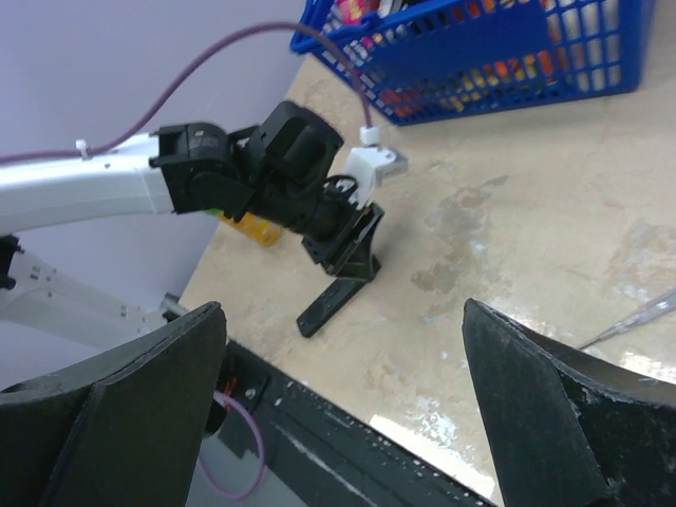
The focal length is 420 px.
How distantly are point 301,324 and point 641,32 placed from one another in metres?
0.498

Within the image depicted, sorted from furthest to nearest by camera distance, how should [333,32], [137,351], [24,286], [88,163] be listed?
[333,32], [24,286], [88,163], [137,351]

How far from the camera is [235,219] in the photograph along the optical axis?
15.99 inches

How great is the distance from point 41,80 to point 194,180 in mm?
492

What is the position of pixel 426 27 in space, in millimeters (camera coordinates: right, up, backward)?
(85, 246, -436)

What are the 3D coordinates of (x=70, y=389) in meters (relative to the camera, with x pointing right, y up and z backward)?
(-0.048, -0.022, -0.071)

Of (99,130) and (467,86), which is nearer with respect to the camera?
(467,86)

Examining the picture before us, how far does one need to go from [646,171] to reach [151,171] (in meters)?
0.469

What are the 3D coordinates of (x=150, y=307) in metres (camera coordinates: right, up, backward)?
(-0.402, -0.098, -0.848)

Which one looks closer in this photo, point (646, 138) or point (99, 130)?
point (646, 138)

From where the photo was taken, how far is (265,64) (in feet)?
2.949

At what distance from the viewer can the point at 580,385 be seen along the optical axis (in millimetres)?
77

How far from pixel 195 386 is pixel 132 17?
81.2 centimetres

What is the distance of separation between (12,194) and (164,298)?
0.566 m

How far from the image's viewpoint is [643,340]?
1.170ft

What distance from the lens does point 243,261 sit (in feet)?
2.495

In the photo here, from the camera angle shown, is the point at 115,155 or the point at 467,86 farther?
the point at 467,86

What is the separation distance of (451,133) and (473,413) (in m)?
0.372

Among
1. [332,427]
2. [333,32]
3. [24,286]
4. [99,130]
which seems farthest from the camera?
[99,130]

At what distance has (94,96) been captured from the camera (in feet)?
2.280

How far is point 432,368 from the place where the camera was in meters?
0.464

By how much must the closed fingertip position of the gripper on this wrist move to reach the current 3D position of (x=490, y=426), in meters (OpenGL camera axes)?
(0.043, -0.030, 0.030)

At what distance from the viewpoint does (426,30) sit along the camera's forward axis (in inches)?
17.26

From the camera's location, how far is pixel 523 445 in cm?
9.8

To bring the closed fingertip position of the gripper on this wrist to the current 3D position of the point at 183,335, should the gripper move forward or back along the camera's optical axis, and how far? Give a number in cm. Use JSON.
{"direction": "back", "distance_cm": 3.9}

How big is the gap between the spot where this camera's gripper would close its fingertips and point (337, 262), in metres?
0.335

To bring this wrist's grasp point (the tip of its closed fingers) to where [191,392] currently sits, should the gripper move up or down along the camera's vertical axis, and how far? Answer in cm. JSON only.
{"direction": "down", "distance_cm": 1.9}
